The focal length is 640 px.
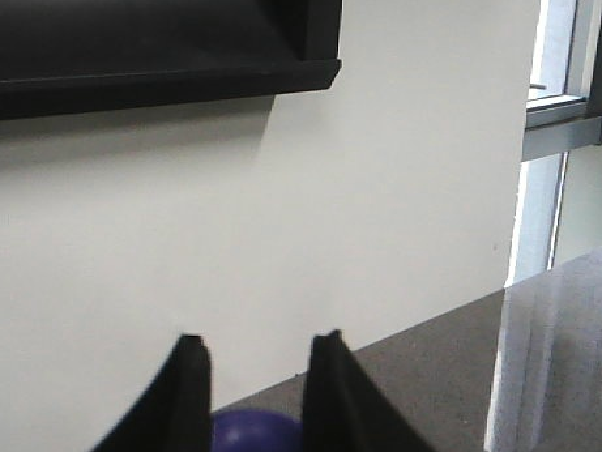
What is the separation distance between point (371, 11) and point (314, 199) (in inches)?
6.85

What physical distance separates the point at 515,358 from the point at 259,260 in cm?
30.1

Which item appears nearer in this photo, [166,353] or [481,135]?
[166,353]

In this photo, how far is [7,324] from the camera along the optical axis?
0.442 metres

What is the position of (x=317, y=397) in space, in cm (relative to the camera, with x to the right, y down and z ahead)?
(0.2, 2.3, 9.0)

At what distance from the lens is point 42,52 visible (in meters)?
0.351

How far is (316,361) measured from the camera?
0.100 m

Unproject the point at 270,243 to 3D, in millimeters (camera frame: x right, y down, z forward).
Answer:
(-27, 16, 574)

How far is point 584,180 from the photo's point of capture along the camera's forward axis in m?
1.574

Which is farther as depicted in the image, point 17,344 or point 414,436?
point 17,344

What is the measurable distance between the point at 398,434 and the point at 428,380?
0.590m

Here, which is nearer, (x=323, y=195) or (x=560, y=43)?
(x=323, y=195)

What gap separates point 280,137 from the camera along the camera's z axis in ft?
1.796

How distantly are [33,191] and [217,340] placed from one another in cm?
21.4

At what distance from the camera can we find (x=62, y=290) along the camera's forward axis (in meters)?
0.460

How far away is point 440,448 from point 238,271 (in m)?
0.225

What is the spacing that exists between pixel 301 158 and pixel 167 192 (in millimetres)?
133

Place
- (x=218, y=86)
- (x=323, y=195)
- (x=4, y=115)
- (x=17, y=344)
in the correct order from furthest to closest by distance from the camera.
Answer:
(x=323, y=195) > (x=17, y=344) > (x=218, y=86) > (x=4, y=115)

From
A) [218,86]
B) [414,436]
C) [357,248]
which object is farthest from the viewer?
[357,248]

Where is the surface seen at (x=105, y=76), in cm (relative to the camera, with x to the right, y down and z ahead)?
(-11.3, -8.6, 36.2)

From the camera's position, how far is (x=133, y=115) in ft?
1.499

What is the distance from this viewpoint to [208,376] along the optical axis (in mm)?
94

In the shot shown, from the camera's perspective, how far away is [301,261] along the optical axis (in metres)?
0.603
